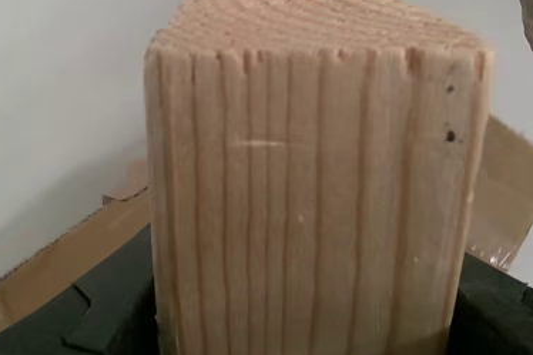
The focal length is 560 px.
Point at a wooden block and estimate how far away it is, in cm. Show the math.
Location: (317, 114)
Edges: (154, 236), (463, 236)
Apparent size = 463 - 154 = 309 px
Physical size ≈ 3.4 cm
Distance = focal length · physical size / apparent size = 560 · 3.4 / 309 = 6.2 cm
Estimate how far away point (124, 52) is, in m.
0.535
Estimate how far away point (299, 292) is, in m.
0.064
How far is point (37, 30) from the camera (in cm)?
52.7
